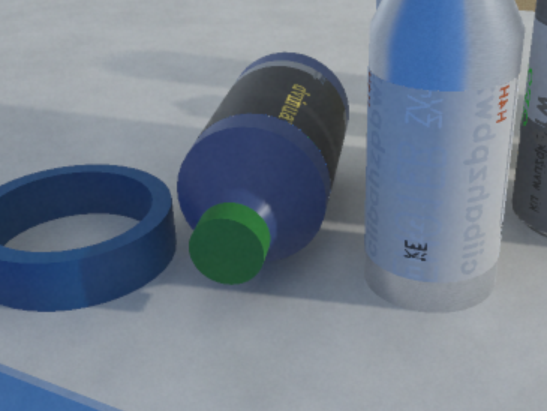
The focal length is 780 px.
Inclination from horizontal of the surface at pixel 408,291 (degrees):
90
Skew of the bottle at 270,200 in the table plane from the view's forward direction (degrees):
12
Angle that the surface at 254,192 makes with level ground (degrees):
42
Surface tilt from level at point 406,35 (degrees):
65
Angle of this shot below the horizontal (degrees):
28
